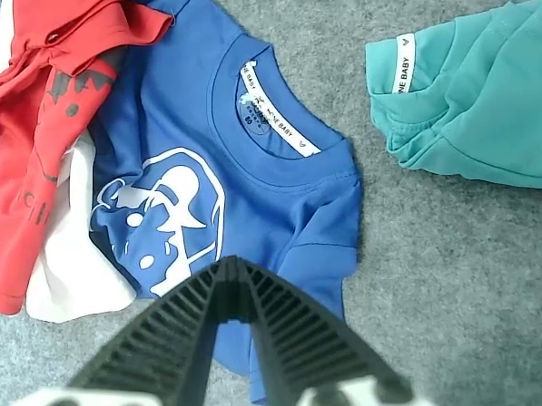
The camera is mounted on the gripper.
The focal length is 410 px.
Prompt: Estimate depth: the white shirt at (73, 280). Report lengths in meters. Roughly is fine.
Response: Close to 0.31m.

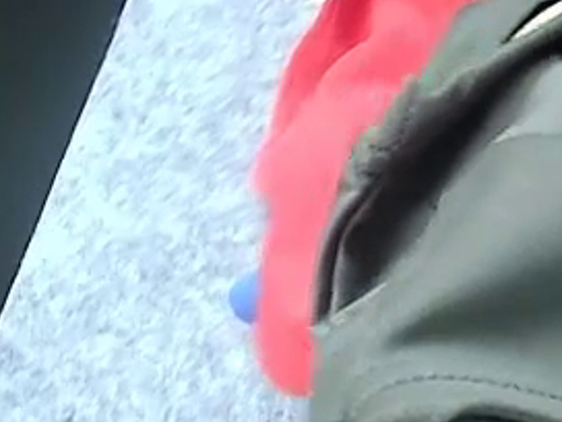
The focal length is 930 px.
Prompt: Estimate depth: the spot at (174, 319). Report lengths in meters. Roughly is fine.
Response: Close to 0.37m.

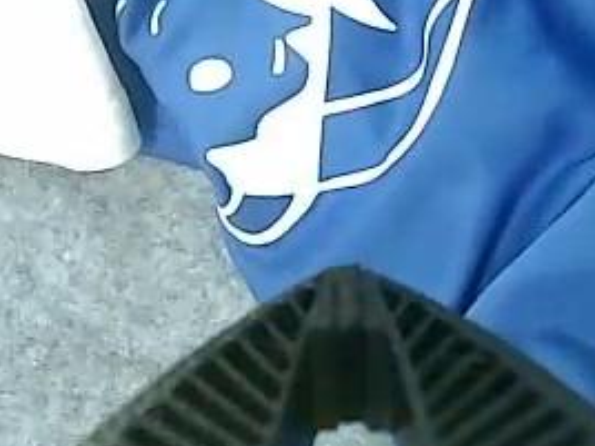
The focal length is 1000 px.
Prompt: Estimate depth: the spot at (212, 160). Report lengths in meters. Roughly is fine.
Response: Close to 0.26m.

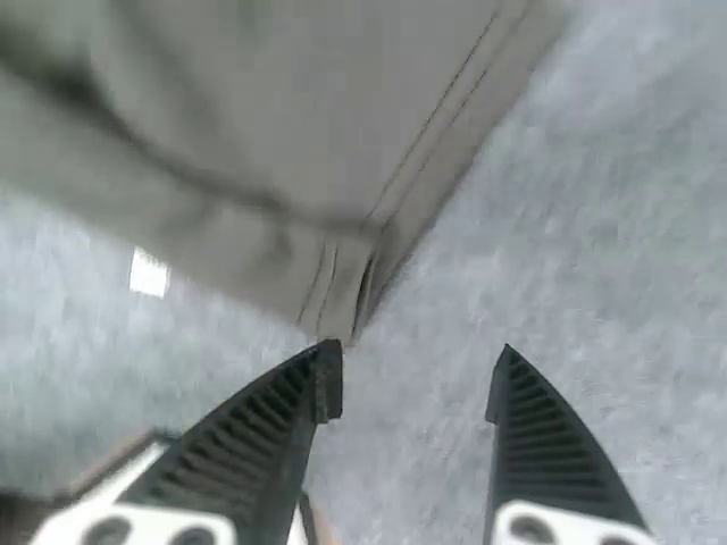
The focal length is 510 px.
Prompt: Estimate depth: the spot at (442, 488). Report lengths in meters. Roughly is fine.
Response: Close to 0.24m.

